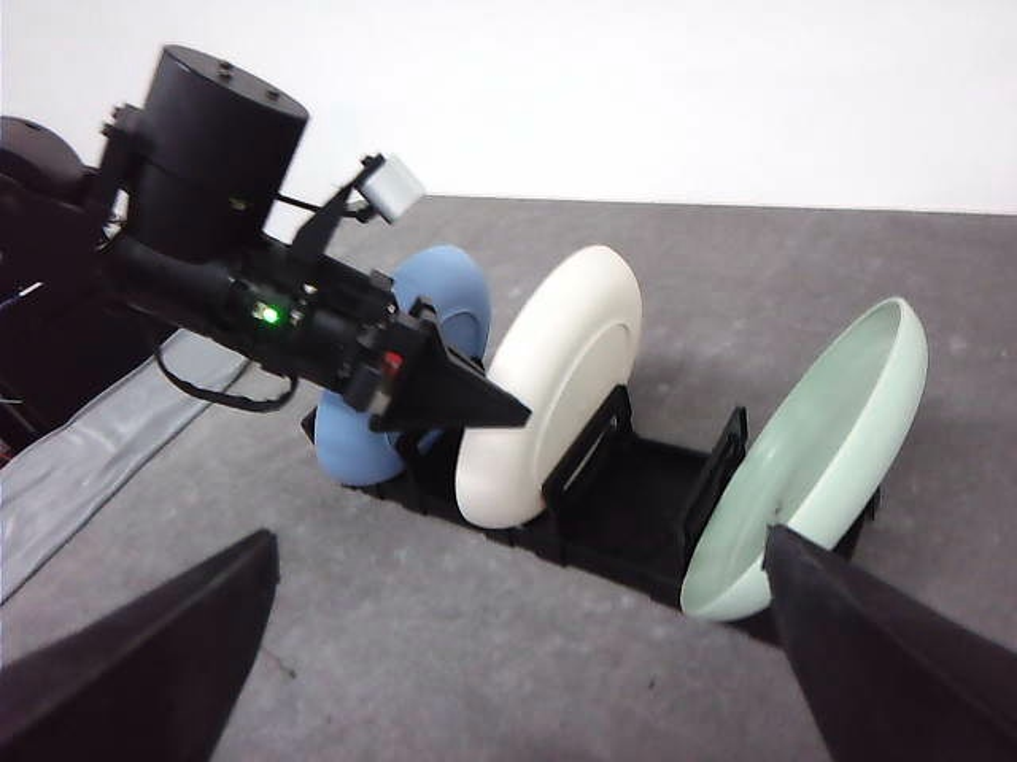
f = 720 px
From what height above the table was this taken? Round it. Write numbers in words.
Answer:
forty-one centimetres
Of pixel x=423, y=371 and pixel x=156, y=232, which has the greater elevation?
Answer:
pixel x=156, y=232
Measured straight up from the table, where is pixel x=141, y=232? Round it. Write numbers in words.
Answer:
thirty-one centimetres
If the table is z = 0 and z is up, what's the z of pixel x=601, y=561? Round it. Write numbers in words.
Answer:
two centimetres
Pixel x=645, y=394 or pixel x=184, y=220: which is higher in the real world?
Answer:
pixel x=184, y=220
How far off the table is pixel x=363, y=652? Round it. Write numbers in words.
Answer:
zero centimetres
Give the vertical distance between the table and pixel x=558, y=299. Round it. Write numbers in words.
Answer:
nineteen centimetres
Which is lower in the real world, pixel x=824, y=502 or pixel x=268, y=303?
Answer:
pixel x=824, y=502
